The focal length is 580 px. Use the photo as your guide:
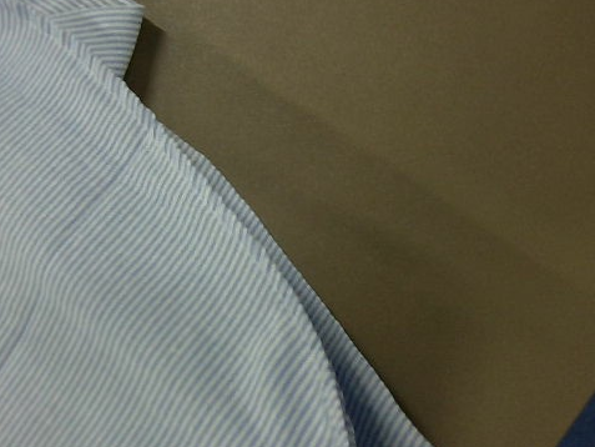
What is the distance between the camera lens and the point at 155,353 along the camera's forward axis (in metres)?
0.189

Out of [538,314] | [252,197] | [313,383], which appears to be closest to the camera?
[313,383]

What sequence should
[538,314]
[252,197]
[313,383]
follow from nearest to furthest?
1. [313,383]
2. [538,314]
3. [252,197]

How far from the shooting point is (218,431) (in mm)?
176

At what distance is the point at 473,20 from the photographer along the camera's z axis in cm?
20.5

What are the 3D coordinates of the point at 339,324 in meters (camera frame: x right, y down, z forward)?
(0.014, 0.034, 0.197)

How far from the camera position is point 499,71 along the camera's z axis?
7.94 inches

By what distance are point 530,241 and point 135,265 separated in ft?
0.443

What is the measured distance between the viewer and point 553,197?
0.195m

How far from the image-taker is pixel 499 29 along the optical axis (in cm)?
20.3

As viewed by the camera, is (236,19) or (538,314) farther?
(236,19)

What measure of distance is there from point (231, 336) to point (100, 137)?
0.294 feet

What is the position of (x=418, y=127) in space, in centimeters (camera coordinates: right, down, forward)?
(4.3, -3.4, 20.5)

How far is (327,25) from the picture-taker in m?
0.214

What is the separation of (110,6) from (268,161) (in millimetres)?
85

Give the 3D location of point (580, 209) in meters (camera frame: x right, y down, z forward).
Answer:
(0.095, -0.005, 0.194)

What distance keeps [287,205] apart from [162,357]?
0.068 m

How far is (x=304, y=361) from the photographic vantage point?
173mm

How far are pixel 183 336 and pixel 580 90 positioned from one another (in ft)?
0.516

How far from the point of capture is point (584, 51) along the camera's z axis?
0.197 meters

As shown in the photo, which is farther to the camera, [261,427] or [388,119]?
[388,119]

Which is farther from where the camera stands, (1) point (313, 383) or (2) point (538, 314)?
(2) point (538, 314)

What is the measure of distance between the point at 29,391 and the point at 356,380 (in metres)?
0.114
